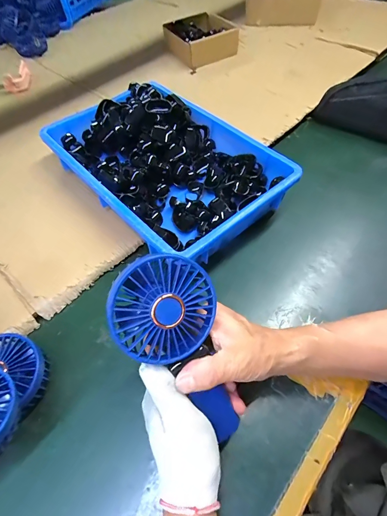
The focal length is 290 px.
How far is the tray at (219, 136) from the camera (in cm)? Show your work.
Edge pixels: (62, 118), (207, 263)
Actual size: about 33.6 cm
Apparent size = sqrt((207 - 62)^2 + (263 - 118)^2) = 205 px
Distance from the camera = focal length * actual size / apparent size = 290 * 33.6 / 205 = 47.5 cm
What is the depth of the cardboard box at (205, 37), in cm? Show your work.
Edge pixels: (169, 49), (238, 28)
Actual size: about 18.7 cm
Apparent size = sqrt((238 - 169)^2 + (49 - 28)^2) = 72 px
Distance from the camera = focal length * actual size / apparent size = 290 * 18.7 / 72 = 75.3 cm
